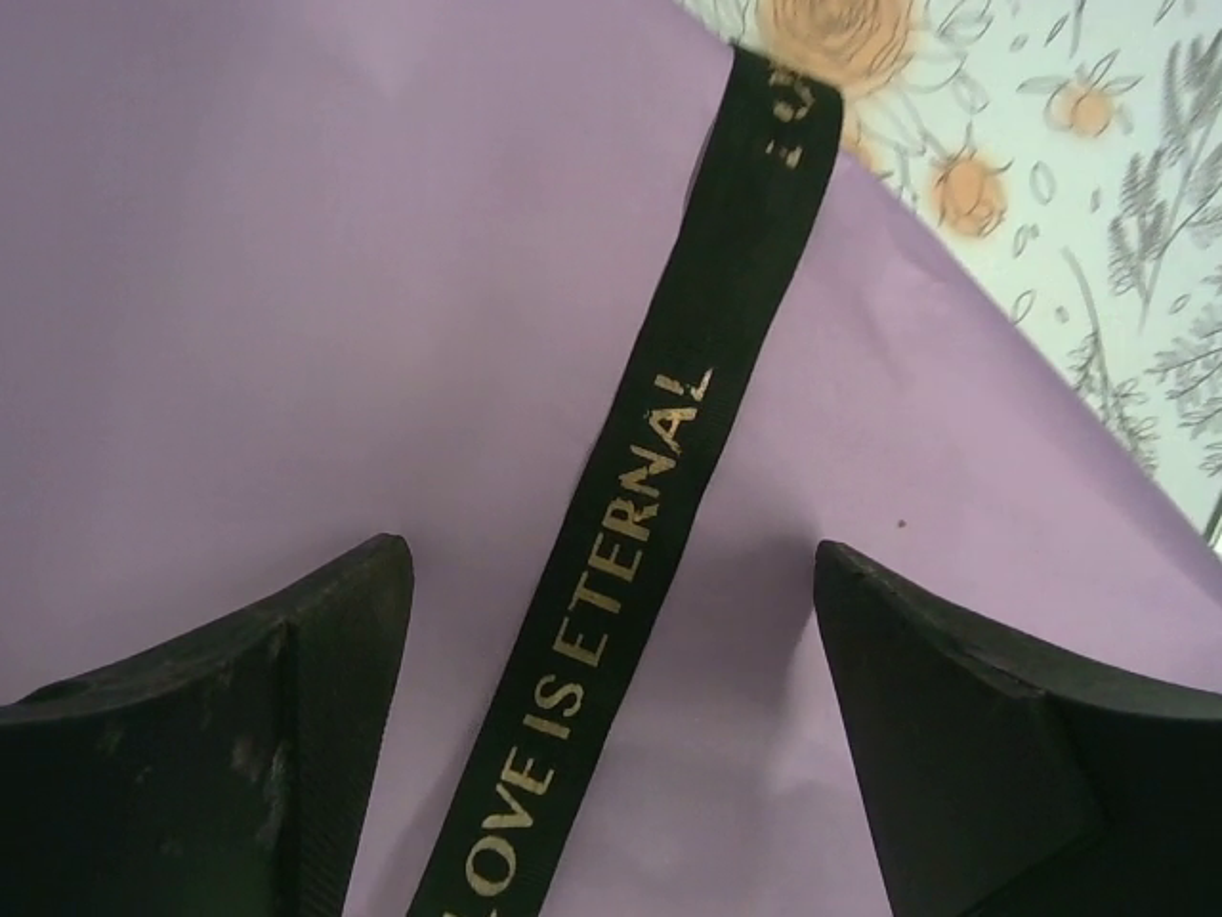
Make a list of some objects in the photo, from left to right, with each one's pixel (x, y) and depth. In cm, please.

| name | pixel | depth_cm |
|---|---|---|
| purple wrapping paper | [285, 285] | 13.6 |
| black ribbon | [764, 172] | 14.1 |

